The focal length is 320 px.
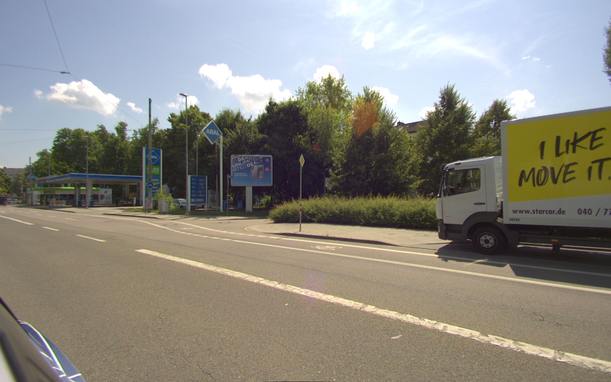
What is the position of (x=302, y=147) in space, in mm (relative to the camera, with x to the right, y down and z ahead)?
(172, -3946, 30739)

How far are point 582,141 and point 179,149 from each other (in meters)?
48.3

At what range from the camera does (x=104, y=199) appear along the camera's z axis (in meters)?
78.9

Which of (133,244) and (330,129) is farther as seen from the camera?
(330,129)

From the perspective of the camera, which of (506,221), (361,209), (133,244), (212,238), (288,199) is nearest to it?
(506,221)

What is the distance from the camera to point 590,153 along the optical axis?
692 centimetres

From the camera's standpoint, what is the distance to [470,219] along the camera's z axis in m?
8.69

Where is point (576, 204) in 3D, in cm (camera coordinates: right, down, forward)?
(620, 33, 712)

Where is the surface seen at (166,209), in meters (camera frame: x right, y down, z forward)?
(-12.18, 1.71, 28.76)

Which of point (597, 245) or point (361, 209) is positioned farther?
point (361, 209)

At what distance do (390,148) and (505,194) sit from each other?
45.7 feet

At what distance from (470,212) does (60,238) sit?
13.9m

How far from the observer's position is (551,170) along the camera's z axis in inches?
290

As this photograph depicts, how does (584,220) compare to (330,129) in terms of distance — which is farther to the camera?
(330,129)

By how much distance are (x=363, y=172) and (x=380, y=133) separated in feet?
9.15

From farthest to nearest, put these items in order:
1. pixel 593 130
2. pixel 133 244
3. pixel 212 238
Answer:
pixel 212 238 → pixel 133 244 → pixel 593 130

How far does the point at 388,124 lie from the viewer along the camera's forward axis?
21700 mm

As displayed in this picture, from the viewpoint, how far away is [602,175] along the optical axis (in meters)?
6.83

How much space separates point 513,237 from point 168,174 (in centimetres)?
5062

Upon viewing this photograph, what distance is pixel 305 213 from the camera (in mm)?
18025

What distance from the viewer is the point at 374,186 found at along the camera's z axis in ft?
71.0

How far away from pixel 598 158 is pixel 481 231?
9.57 ft

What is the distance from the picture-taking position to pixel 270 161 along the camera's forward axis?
98.4 ft
